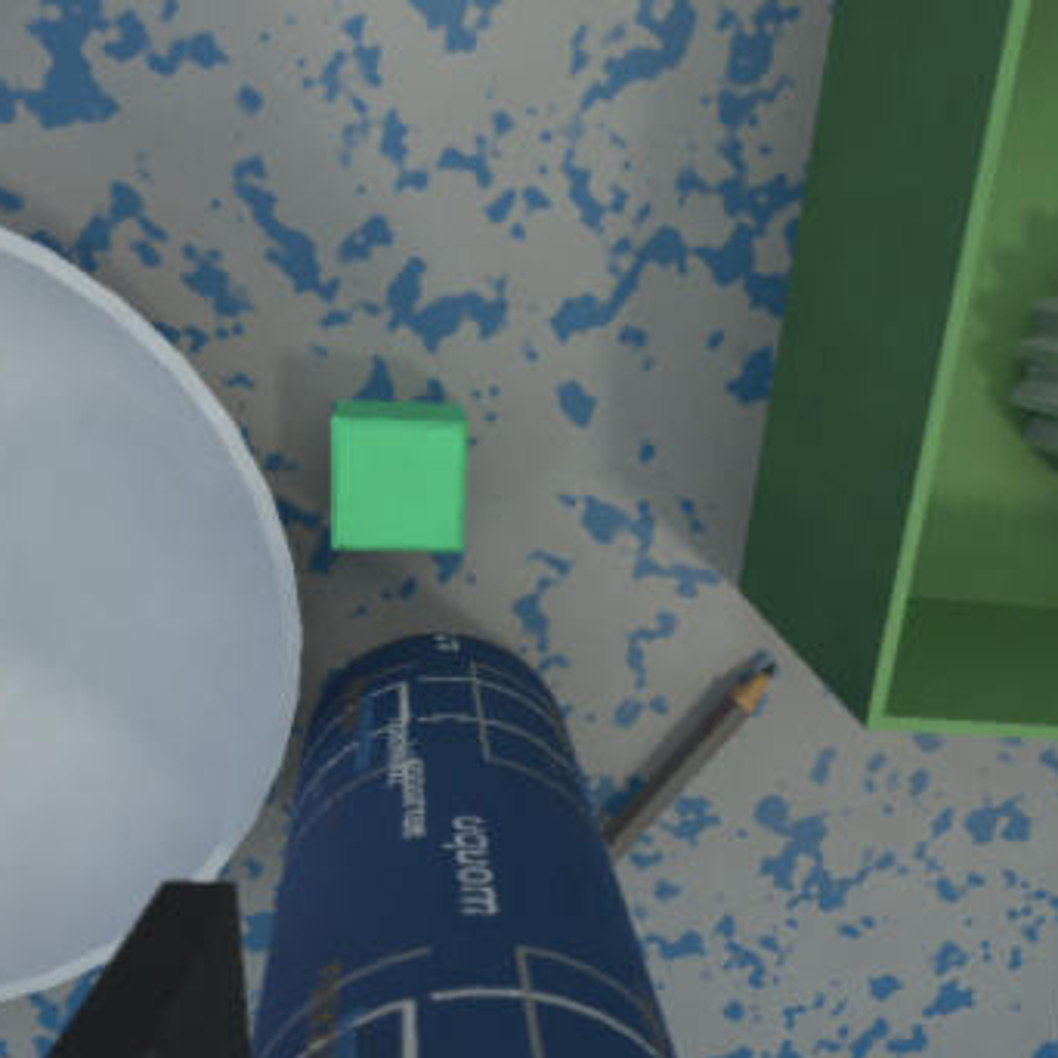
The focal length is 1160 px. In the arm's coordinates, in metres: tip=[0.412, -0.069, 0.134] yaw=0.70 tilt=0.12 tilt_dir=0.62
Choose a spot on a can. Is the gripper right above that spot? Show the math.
Can: pixel (453, 907)
Where the gripper would land: (515, 567)
Offset right in the picture ≈ -0.017 m
Offset up in the picture ≈ -0.011 m
Picture right, in the arm's axes = (cos(yaw), sin(yaw)) = (cos(0.70), sin(0.70)) = (0.765, 0.644)
Picture up, in the arm's axes = (-sin(yaw), cos(yaw)) = (-0.644, 0.765)
Move = offset right × picture right + offset up × picture up = -0.017 × (0.765, 0.644) + (-0.011) × (-0.644, 0.765) = (-0.006, -0.019) m
New position = tip + move = (0.412, -0.069) + (-0.006, -0.019) = (0.406, -0.088) m
Length of the move = √((-0.006)² + (-0.019)²) = 0.01992 m
Lined up (within 0.02 m)? 0.01992 < 0.02, so yes
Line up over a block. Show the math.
Block: pixel (397, 474)
Where the gripper would land: (515, 567)
Offset right in the picture ≈ -0.021 m
Offset up in the picture ≈ 0.024 m
Picture right, in the arm's axes = (cos(yaw), sin(yaw)) = (cos(0.70), sin(0.70)) = (0.765, 0.644)
Picture up, in the arm's axes = (-sin(yaw), cos(yaw)) = (-0.644, 0.765)
Move = offset right × picture right + offset up × picture up = -0.021 × (0.765, 0.644) + 0.024 × (-0.644, 0.765) = (-0.032, 0.005) m
New position = tip + move = (0.412, -0.069) + (-0.032, 0.005) = (0.380, -0.064) m
Length of the move = √((-0.032)² + 0.005²) = 0.032 m
Lined up before the move (within 0.02 m)? 0.032 ≥ 0.02, so no
